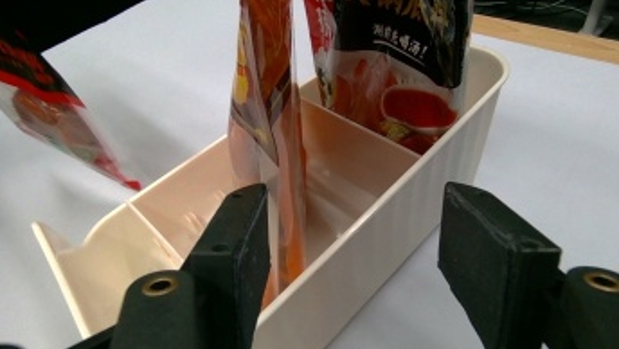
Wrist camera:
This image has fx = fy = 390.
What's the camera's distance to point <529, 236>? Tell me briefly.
About 0.072 metres.
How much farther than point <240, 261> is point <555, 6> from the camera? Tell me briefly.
by 1.614 metres
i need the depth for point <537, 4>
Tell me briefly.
It's 1.728 metres away.
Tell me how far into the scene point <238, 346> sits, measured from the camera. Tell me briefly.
I'd estimate 0.072 metres.
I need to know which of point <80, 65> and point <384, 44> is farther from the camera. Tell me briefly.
Point <80, 65> is farther.
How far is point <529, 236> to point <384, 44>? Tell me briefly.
Approximately 0.160 metres.
